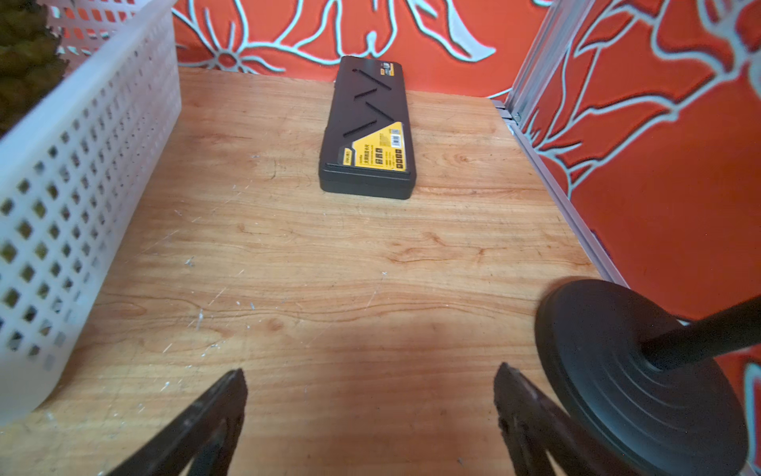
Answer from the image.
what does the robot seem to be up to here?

it looks like it's getting ready to pick something up from the wooden surface, though nothing is gripped yet.

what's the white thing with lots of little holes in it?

it's a plastic basket.

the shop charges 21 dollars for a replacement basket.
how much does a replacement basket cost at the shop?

21 dollars

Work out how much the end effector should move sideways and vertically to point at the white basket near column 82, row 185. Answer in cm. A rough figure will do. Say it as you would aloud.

left fifteen centimetres; up five centimetres

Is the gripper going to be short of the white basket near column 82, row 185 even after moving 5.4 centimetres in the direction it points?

yes

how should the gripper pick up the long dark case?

grip it across its narrow width, near the middle, so it stays balanced.

